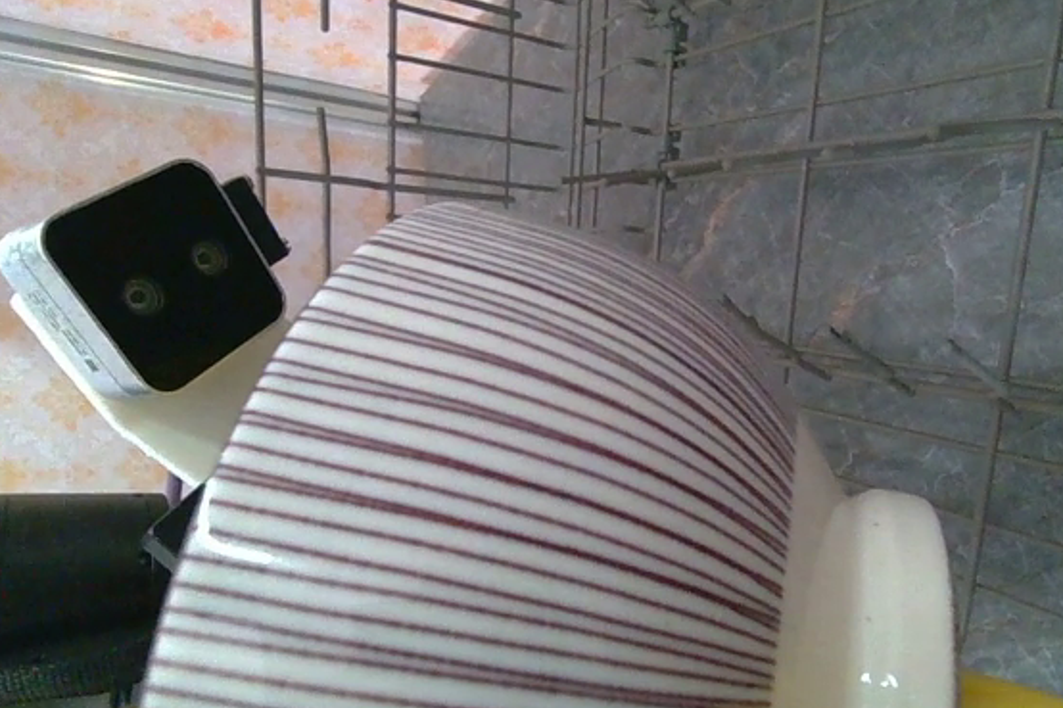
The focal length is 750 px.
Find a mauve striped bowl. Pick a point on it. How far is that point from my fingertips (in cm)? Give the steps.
Where the fingertips would meet: pixel (596, 690), depth ≈ 9.3 cm
Mauve striped bowl: pixel (467, 634), depth ≈ 5.3 cm
Forward = object depth − fingertip depth = 5.3 − 9.3 = -4.0 cm
Right of the fingertips ≈ -0.9 cm
Down from the fingertips ≈ -1.9 cm
Distance = √(forward² + right² + down²) = √((-4.0)² + (-0.9)² + (-1.9)²) = 4.5 cm
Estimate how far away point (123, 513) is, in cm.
21.9
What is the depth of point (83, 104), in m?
0.732
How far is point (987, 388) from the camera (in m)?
0.323
